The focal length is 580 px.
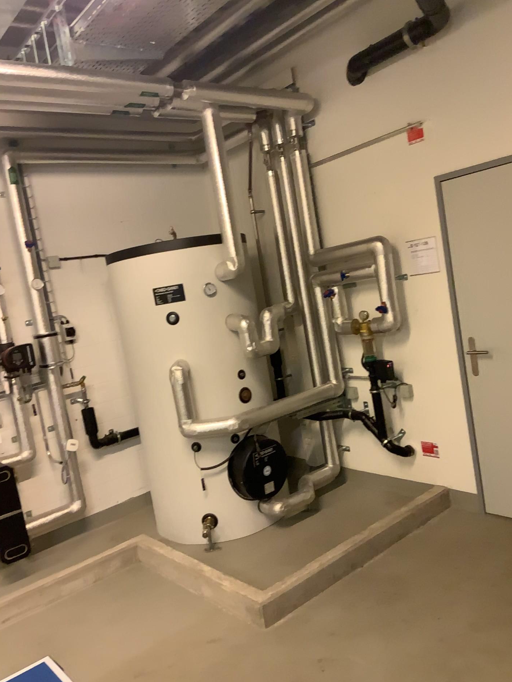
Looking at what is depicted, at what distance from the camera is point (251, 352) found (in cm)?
381

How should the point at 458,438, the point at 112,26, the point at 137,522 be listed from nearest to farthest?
the point at 112,26, the point at 458,438, the point at 137,522

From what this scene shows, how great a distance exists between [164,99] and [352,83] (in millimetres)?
1150

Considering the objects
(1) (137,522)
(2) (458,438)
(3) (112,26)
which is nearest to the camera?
(3) (112,26)

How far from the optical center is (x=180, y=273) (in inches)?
142

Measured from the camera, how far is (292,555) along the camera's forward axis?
3.33 m

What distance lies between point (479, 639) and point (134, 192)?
3.83 meters

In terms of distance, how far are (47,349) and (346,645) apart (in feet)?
8.96

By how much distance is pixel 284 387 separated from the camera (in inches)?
178

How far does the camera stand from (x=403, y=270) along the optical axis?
3.62m

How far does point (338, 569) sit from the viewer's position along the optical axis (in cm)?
309

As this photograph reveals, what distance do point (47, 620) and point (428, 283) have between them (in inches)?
112

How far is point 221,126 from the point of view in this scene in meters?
4.50

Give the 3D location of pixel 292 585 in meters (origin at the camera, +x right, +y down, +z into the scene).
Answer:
(0.18, 1.20, 2.86)

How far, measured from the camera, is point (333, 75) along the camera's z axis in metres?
3.77

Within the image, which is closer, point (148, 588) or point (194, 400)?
point (148, 588)

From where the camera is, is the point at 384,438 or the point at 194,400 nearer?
the point at 194,400

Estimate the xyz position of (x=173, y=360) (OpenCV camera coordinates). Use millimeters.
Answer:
(-522, 120, 3637)

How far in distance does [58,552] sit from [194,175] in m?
3.13

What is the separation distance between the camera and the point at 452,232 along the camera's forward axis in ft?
10.8

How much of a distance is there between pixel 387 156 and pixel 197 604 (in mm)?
2800

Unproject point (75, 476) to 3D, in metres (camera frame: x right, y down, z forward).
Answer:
(-1.33, 1.00, 4.27)

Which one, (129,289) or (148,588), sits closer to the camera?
(148,588)
